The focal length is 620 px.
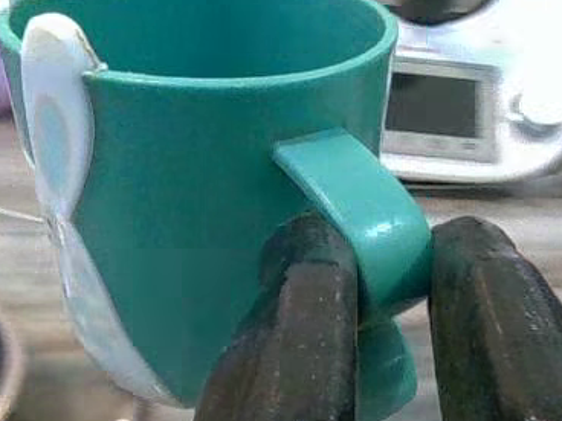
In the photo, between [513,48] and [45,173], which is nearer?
[45,173]

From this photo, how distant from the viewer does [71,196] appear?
119 millimetres

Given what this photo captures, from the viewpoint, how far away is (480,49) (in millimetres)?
524

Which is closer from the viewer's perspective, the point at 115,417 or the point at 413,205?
the point at 413,205

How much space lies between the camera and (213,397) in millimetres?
63

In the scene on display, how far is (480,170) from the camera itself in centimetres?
48.4

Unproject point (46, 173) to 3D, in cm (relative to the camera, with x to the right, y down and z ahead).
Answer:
(-4.4, -0.7, 12.1)

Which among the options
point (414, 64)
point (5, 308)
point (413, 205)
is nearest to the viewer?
point (413, 205)

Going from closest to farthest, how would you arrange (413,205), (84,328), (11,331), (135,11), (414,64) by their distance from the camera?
(413,205) → (84,328) → (135,11) → (11,331) → (414,64)

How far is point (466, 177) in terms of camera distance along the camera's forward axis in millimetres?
484

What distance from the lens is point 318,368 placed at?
6.2 cm

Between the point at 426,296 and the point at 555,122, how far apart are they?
44.6 centimetres

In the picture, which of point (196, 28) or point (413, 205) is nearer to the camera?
point (413, 205)

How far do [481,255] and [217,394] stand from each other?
0.127 feet

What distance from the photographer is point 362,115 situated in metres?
0.118

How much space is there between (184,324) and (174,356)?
1.1 centimetres

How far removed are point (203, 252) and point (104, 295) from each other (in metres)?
0.028

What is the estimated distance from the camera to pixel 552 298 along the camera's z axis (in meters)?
0.071

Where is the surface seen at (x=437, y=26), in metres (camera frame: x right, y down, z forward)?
(0.137, -0.161, 0.532)

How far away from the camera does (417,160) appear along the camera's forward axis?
487 millimetres

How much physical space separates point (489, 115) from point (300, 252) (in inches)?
17.89

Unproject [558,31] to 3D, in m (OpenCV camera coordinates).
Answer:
(0.245, -0.159, 0.529)

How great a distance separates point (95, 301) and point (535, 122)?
17.27 inches
